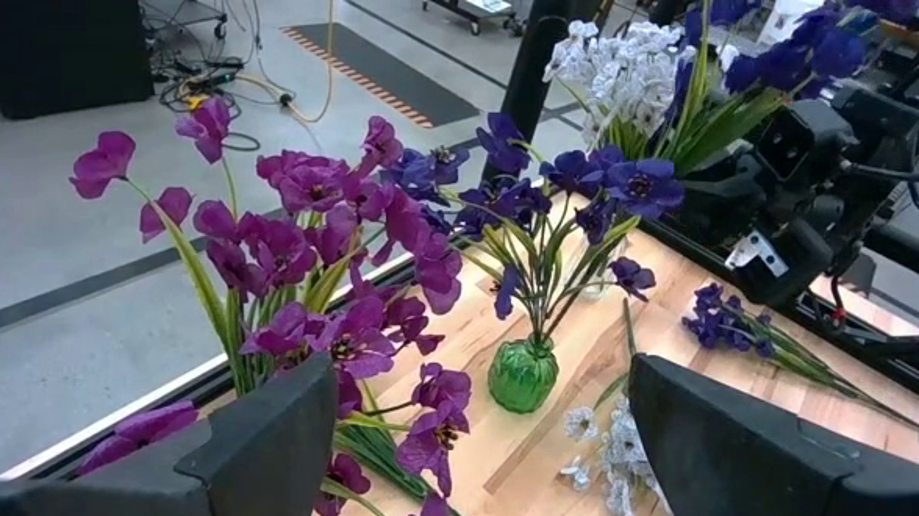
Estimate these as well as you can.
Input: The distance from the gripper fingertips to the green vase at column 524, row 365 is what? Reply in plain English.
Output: Distance from the fingertips to the green vase at column 524, row 365: 40.5 centimeters.
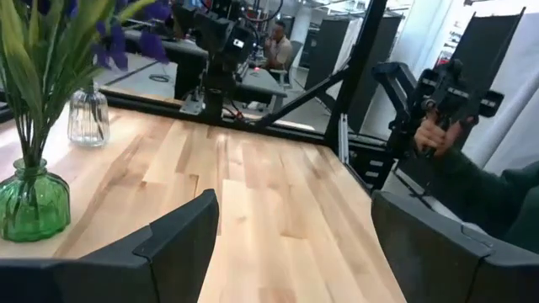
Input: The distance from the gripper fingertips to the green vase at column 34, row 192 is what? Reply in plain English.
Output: Distance from the fingertips to the green vase at column 34, row 192: 32.1 centimeters.
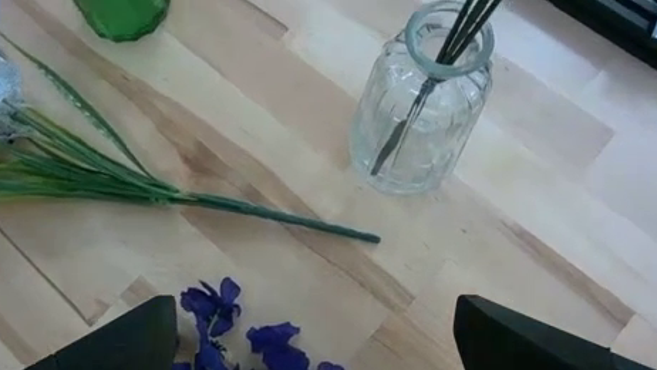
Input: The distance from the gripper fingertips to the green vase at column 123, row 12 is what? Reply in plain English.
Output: Distance from the fingertips to the green vase at column 123, row 12: 28.4 centimeters.
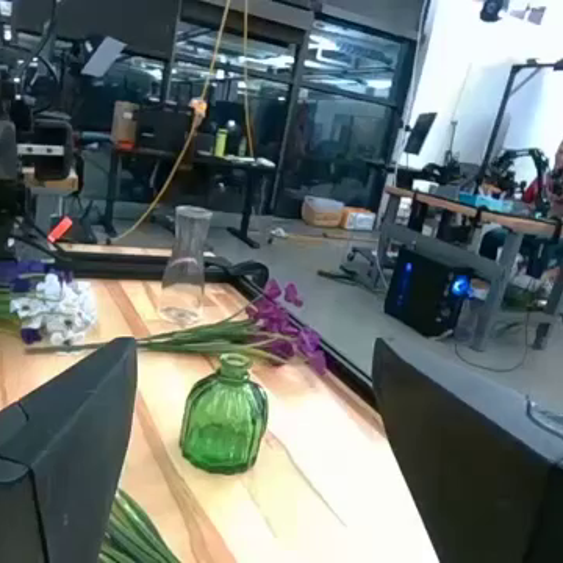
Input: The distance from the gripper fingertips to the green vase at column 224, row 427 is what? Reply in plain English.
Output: Distance from the fingertips to the green vase at column 224, row 427: 28.3 centimeters.
